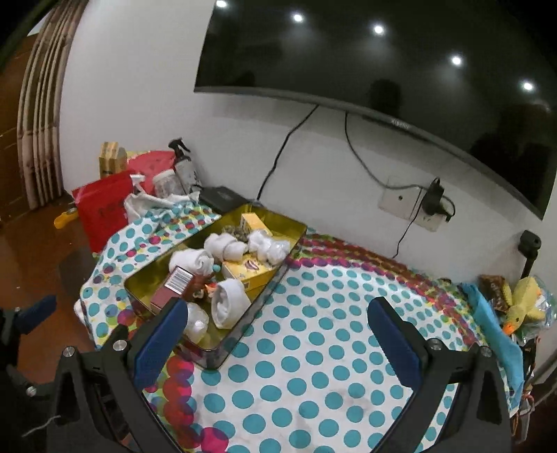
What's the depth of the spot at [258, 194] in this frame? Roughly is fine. 0.59 metres
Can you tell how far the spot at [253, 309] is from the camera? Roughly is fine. 0.26 metres
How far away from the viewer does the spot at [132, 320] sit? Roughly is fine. 0.23 metres
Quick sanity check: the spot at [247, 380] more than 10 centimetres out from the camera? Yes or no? yes
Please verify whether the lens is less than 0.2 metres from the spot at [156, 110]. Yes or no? no
